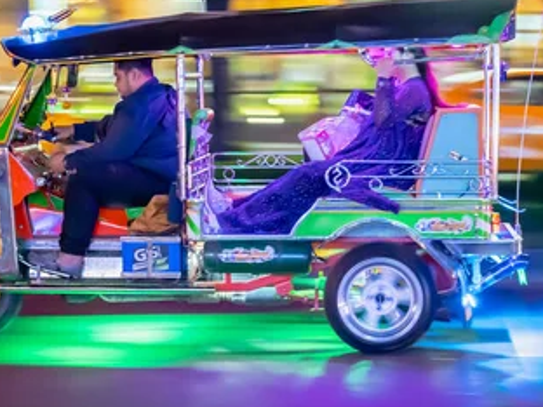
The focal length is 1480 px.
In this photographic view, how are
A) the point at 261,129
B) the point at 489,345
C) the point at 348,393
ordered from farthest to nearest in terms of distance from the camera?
the point at 261,129 > the point at 489,345 > the point at 348,393

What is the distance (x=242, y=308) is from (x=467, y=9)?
3480 millimetres

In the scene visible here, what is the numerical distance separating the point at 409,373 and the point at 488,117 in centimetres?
178

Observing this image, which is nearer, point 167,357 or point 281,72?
point 167,357

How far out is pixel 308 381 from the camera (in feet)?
27.8

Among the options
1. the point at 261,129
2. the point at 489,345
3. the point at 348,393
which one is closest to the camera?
the point at 348,393

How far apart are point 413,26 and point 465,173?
1045 mm

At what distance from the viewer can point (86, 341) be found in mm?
9792

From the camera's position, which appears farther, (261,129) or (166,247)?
(261,129)

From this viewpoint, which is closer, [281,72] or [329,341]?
[329,341]

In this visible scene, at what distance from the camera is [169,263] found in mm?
9486

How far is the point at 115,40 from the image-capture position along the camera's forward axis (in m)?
9.28

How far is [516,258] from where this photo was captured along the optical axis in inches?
370

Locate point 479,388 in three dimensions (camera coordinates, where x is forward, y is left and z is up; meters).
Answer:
(8.30, -1.15, -1.03)

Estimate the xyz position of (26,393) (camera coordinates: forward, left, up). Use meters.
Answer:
(8.15, 1.35, -1.05)

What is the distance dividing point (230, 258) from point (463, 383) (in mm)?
1737

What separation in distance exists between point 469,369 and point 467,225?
0.93m

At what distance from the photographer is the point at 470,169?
939cm

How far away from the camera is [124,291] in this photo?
940 cm

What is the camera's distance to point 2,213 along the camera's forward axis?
9535 mm

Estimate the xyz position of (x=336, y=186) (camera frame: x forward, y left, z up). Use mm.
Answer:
(9251, -405, 103)

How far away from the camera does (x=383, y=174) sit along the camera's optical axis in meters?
9.43

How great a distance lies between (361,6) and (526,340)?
8.33 feet
